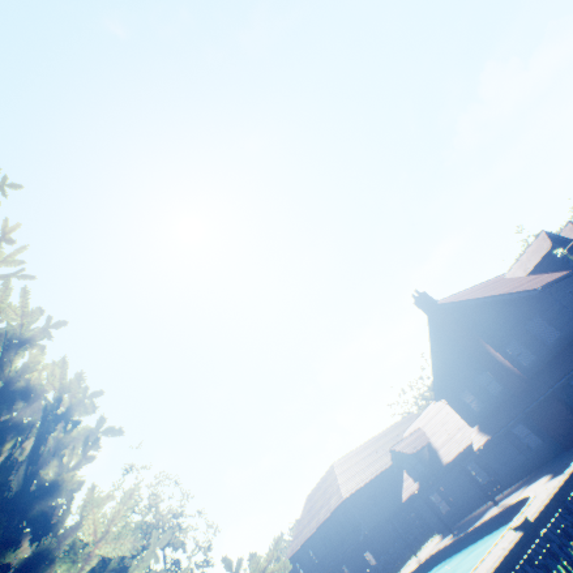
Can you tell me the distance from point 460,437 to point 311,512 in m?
27.5

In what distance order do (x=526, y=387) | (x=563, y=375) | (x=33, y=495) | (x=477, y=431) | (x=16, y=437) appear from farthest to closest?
(x=477, y=431) > (x=526, y=387) > (x=563, y=375) > (x=16, y=437) > (x=33, y=495)

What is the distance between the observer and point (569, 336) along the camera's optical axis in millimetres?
22909

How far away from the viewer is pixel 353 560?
41370 mm

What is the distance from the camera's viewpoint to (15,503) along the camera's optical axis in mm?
2498

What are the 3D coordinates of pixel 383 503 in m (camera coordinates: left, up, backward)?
(-9.77, -22.18, -41.30)

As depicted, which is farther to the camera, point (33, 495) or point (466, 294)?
point (466, 294)

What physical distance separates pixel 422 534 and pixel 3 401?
4221 cm

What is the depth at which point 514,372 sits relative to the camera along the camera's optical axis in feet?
82.4

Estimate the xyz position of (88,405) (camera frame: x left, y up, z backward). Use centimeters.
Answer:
(191, -116, -387)

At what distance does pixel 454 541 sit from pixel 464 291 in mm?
16458

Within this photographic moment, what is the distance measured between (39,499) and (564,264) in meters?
32.5

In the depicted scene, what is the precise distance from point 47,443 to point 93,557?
1276 millimetres

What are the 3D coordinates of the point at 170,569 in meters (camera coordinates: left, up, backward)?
(11.31, -27.68, -38.33)

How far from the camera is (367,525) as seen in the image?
128 feet

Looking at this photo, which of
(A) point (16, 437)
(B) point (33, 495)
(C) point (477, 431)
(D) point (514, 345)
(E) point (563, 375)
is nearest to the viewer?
(B) point (33, 495)

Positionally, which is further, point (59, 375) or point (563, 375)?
point (563, 375)

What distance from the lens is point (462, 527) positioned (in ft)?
87.4

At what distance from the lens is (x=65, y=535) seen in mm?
3248

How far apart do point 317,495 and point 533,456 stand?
30.6 metres

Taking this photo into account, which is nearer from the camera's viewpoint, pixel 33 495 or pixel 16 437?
pixel 33 495

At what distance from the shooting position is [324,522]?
142 feet

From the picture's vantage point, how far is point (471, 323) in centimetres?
2697
